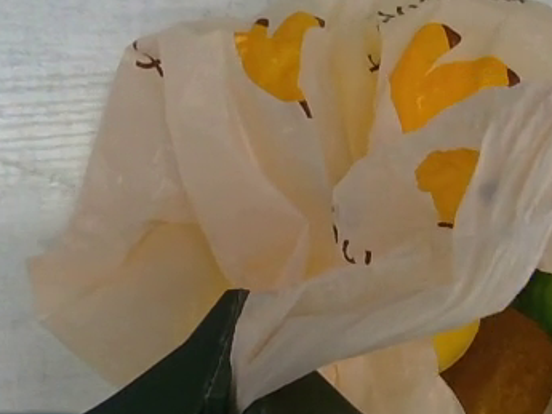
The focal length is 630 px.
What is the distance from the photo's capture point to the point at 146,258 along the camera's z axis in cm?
23.9

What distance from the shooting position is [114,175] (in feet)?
0.79

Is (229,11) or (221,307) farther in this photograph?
(229,11)

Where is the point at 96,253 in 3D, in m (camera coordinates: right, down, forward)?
(-0.068, 0.018, 0.239)

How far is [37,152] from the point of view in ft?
0.79

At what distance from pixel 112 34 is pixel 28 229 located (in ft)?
0.27

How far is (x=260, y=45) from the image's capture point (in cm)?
22.2

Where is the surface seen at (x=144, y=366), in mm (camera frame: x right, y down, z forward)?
(-51, 62, 241)

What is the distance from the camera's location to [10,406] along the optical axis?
23.8 cm

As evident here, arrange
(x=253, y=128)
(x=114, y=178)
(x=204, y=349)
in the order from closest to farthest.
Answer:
(x=204, y=349), (x=253, y=128), (x=114, y=178)

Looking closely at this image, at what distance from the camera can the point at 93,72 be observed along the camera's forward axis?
0.805 ft

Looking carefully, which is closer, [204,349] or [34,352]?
[204,349]

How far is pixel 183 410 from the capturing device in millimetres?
80

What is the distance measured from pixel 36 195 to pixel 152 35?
0.252ft

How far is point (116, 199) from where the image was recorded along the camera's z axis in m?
0.24

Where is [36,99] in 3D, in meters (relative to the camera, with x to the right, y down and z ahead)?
(-0.091, -0.040, 0.239)

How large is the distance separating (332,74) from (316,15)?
4.3 cm

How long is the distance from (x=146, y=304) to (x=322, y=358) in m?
0.15

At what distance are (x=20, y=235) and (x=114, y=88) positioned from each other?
67mm

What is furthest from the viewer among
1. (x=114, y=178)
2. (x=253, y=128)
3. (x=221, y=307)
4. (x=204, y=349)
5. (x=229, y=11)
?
(x=229, y=11)

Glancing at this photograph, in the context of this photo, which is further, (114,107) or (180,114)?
(114,107)

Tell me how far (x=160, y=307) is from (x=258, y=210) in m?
0.06

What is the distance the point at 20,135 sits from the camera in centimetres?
23.7
